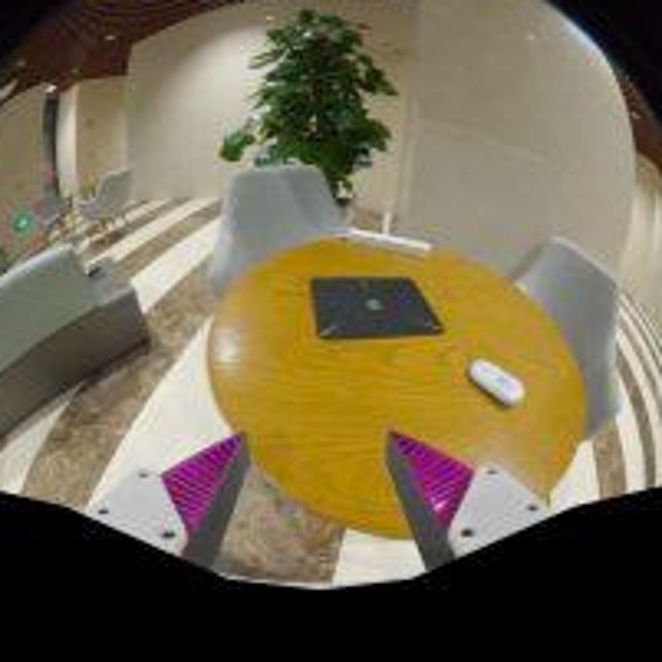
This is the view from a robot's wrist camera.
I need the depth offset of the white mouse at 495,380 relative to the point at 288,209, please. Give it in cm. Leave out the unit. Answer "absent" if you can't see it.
-87.5
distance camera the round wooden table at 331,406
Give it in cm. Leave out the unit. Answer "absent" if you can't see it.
38.5
